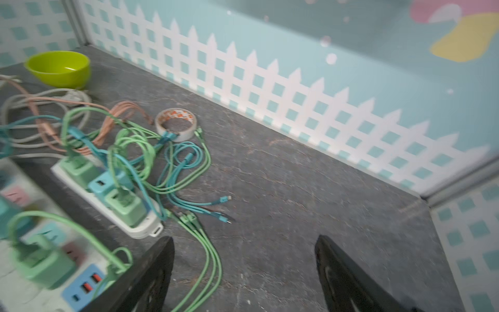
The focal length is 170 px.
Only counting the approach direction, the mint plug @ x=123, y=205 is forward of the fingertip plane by 0.106 m.
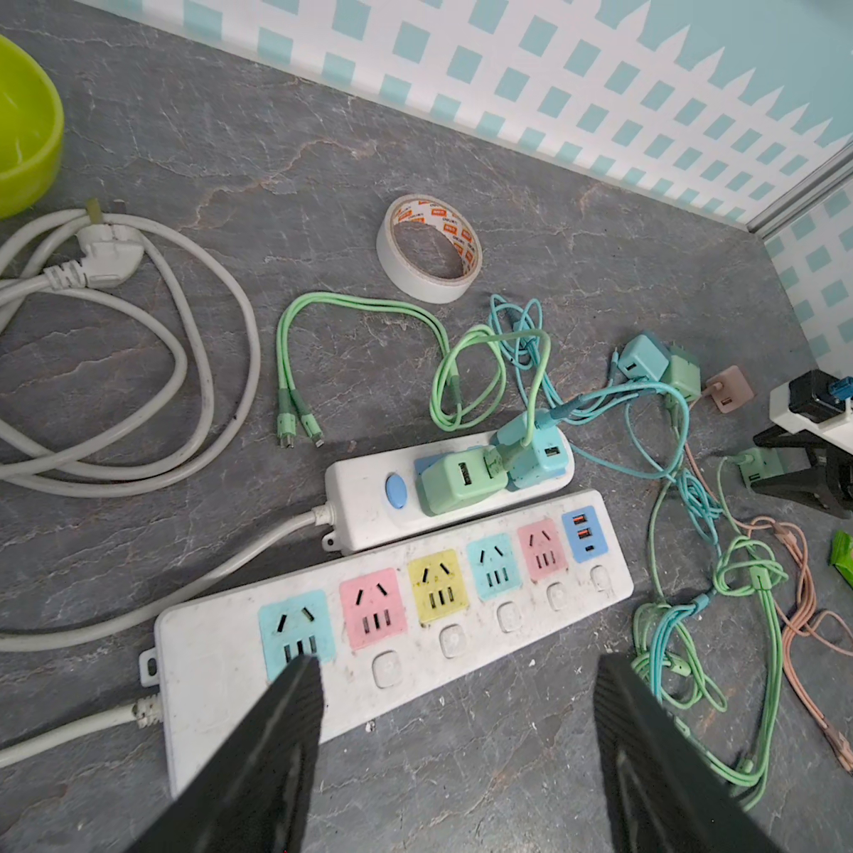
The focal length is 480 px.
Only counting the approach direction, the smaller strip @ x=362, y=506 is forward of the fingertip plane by 0.166 m.
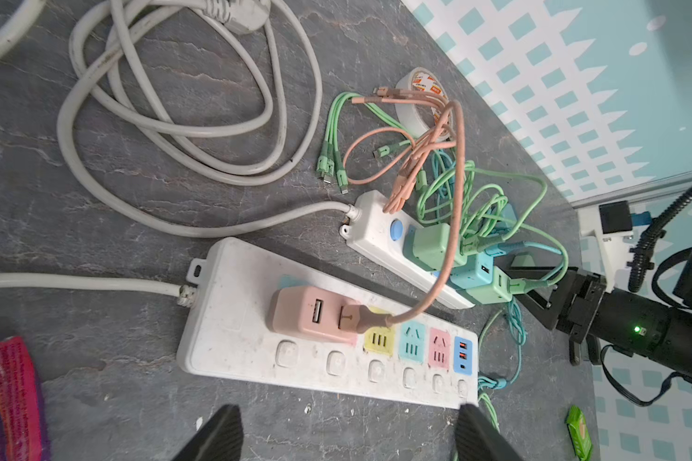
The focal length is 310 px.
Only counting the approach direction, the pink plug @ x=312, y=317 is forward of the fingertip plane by 0.076 m.
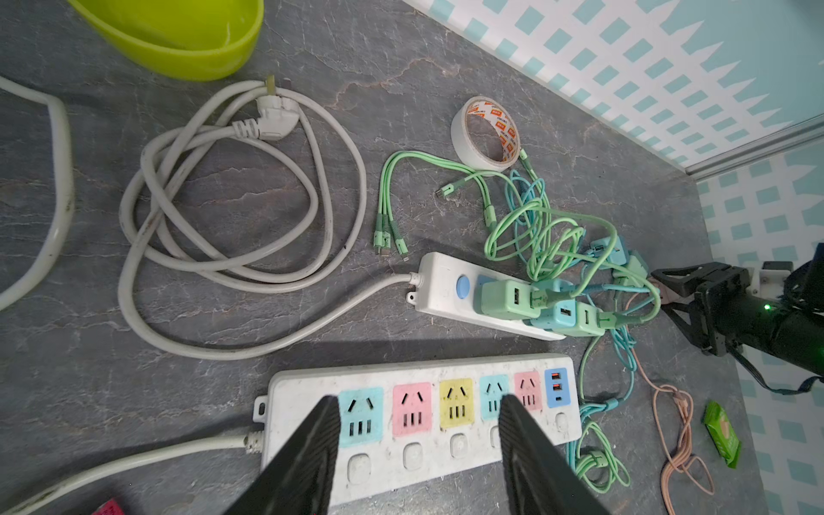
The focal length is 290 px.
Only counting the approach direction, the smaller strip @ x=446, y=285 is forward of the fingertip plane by 0.159 m.
